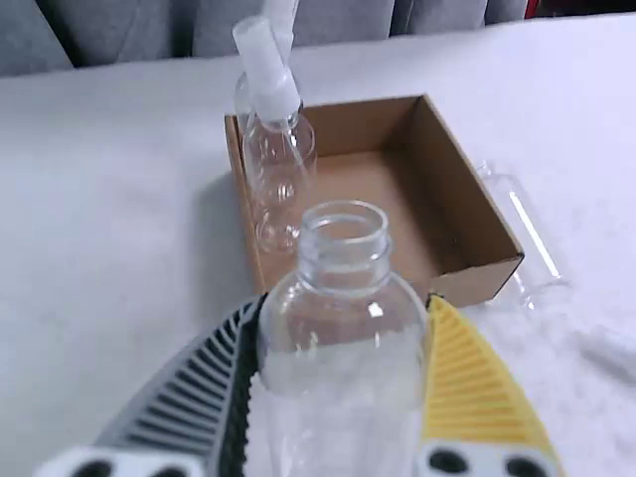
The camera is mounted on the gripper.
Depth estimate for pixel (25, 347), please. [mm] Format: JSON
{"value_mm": 273}

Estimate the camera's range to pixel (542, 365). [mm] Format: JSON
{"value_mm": 274}

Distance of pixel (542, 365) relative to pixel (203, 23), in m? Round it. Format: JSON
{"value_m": 0.41}

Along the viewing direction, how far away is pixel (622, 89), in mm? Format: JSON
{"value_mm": 469}

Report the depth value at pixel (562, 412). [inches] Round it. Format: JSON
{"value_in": 10}

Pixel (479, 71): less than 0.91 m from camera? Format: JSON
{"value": true}

